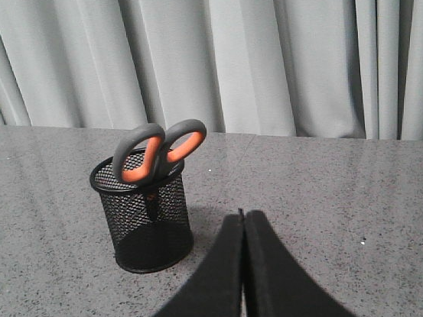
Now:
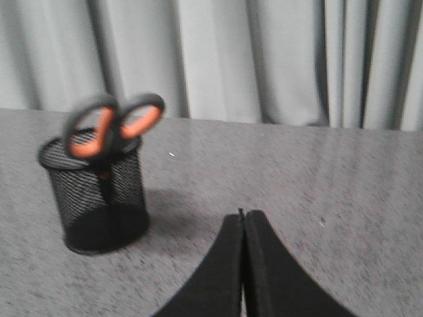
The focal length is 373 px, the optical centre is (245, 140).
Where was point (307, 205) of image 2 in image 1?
[346, 223]
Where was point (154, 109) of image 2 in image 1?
[197, 134]
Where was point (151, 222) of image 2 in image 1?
[195, 240]
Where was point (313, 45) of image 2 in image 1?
[347, 57]
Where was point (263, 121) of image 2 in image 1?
[297, 134]
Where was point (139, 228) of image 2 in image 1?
[184, 246]
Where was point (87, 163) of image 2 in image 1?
[135, 186]
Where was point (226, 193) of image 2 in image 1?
[265, 210]
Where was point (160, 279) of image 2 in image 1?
hidden
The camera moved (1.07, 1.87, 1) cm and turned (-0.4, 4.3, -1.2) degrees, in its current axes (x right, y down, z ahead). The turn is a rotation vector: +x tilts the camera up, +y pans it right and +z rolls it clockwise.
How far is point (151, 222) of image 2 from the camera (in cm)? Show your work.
Match in image 1: (195, 240)
Lens distortion: small
Corrected for the turn = (195, 240) rotated by (0.4, -4.3, 1.2) degrees = (164, 237)
Parallax in y = 237 - 222 = 15 px
Pixels from centre = 237 - 140 = 97 px
Depth = (focal length * move down - pixels from centre * move ahead) / parallax = (373 * 1.87 - 97 * 1) / 15 = (697.51 - 97) / 15 = 600.51 / 15 = 40.0 cm
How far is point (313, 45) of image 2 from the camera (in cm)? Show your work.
Match in image 1: (347, 57)
Lens distortion: small
Corrected for the turn = (347, 57) rotated by (0.4, -4.3, 1.2) degrees = (319, 58)
Parallax in y = 58 - 45 = 13 px
Pixels from centre = 58 - 140 = -82 px
Depth = (focal length * move down - pixels from centre * move ahead) / parallax = (373 * 1.87 - (-82) * 1) / 13 = (697.51 - (-82)) / 13 = 779.51 / 13 = 60.0 cm
